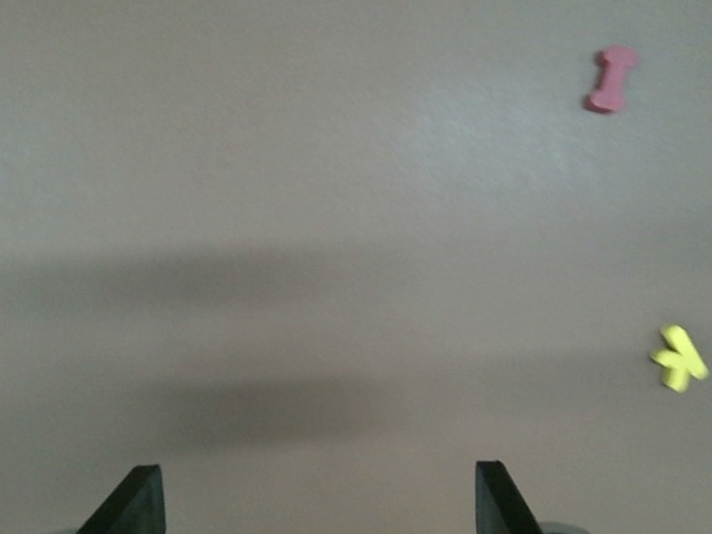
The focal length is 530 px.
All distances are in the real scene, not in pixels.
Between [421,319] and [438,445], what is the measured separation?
0.076 m

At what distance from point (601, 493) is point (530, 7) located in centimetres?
27.8

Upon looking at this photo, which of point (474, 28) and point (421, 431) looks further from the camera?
point (421, 431)

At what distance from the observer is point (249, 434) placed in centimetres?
30.4

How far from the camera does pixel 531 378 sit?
0.987ft

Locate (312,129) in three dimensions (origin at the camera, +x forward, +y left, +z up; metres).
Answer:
(0.286, 0.023, 0.074)

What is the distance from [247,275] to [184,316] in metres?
0.043

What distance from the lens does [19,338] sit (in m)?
0.298

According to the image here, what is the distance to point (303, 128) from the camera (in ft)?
0.937

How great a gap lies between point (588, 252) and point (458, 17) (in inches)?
5.71

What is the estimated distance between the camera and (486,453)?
30.6 centimetres

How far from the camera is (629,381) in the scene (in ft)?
0.989

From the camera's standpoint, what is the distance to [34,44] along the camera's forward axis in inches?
11.03

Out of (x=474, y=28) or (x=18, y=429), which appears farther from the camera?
(x=18, y=429)

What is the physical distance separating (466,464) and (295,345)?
0.401 ft

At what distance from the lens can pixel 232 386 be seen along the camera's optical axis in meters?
0.301

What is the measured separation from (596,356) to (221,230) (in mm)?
223

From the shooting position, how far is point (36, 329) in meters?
0.297

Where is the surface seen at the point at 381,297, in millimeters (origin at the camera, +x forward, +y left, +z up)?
(296, -14, -17)

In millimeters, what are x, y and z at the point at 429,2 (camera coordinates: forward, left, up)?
(279, -38, 139)
